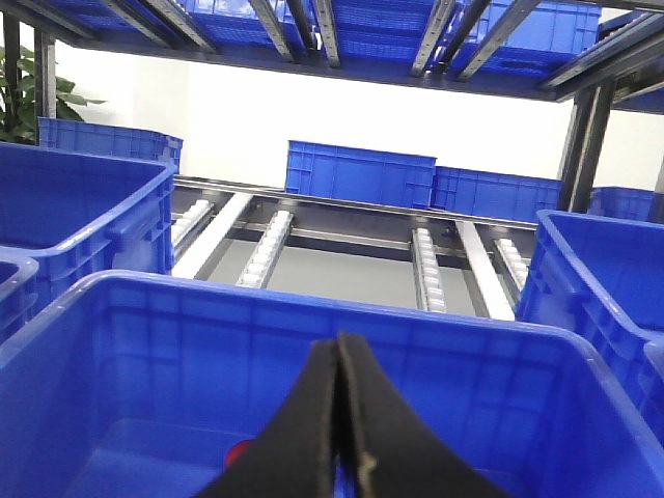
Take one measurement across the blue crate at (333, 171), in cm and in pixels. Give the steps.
True size ≈ 36.5 cm
Edges: (288, 166), (431, 183)
Size in the image = √((431 - 288)² + (183 - 166)²) = 144 px
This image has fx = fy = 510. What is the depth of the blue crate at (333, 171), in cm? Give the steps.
Depth = focal length · true size / size in the image = 510 · 36.5 / 144 = 129.3 cm
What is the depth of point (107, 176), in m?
0.721
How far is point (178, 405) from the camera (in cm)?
47.4
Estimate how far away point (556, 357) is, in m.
0.417
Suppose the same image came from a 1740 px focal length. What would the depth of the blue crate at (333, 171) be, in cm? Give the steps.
Depth = focal length · true size / size in the image = 1740 · 36.5 / 144 = 441.0 cm
